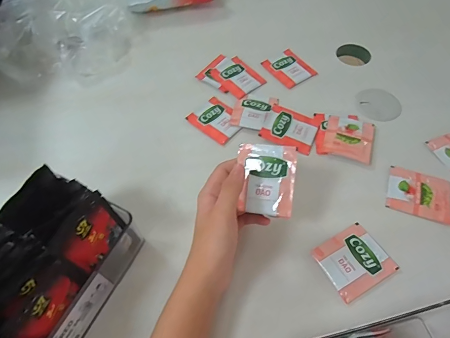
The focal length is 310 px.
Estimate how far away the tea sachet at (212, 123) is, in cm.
47.7
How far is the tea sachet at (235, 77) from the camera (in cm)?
52.5
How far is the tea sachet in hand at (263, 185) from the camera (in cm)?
33.8
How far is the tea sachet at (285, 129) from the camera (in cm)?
46.1
